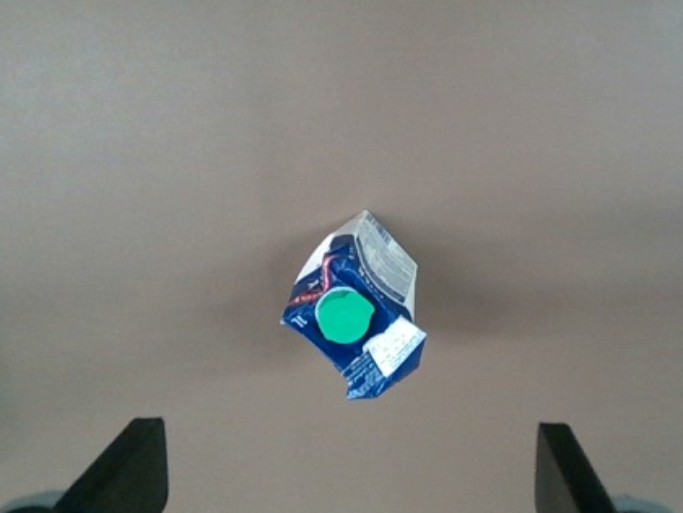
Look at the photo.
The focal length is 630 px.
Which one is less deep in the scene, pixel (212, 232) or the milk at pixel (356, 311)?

the milk at pixel (356, 311)

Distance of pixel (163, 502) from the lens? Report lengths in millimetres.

160 millimetres

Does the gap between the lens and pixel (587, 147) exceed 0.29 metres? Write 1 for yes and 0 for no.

1

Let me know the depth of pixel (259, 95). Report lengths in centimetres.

55 centimetres

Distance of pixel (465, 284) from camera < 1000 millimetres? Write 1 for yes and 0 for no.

1

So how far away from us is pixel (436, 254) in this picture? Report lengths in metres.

0.56 metres

